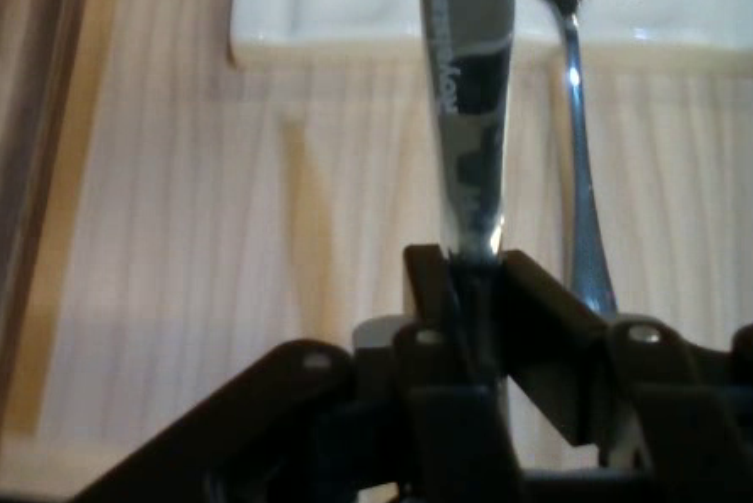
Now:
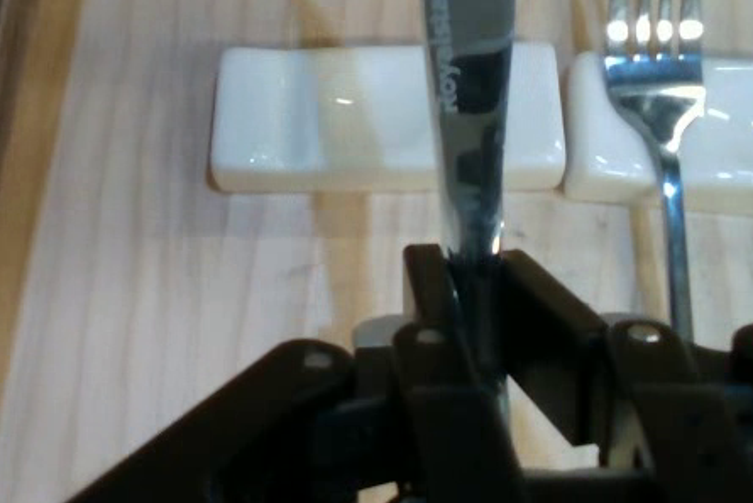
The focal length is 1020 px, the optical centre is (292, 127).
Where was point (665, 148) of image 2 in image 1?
[569, 21]
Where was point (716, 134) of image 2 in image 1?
[609, 6]
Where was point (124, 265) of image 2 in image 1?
[164, 120]
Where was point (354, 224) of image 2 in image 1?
[339, 86]
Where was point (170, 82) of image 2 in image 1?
out of view
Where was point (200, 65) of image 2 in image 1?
out of view
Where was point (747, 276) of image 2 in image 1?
[635, 114]
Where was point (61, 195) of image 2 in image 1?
[115, 71]
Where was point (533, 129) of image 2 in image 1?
hidden
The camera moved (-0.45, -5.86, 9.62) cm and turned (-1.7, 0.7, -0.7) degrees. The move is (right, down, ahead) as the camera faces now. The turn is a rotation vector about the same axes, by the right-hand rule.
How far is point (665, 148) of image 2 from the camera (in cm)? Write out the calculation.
Same point in image 1: (569, 21)
Lens distortion: small
Corrected for the turn = (569, 21) rotated by (1.7, -0.7, 0.7) degrees = (558, -6)
Parallax in y = -6 - 148 = -154 px
Pixels from centre = -6 - 127 = -133 px
Depth = (focal length * move down - pixels from centre * move ahead) / parallax = (1020 * (-5.86) - (-133) * 9.62) / (-154) = (-5977.2 - (-1279.46)) / (-154) = -4697.74 / (-154) = 30.5 cm
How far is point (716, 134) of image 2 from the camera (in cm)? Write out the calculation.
Same point in image 1: (609, 6)
Lens distortion: small
Corrected for the turn = (609, 6) rotated by (1.7, -0.7, 0.7) degrees = (598, -20)
Parallax in y = -20 - 134 = -154 px
Pixels from centre = -20 - 127 = -147 px
Depth = (focal length * move down - pixels from centre * move ahead) / parallax = (1020 * (-5.86) - (-147) * 9.62) / (-154) = (-5977.2 - (-1414.14)) / (-154) = -4563.06 / (-154) = 29.6 cm
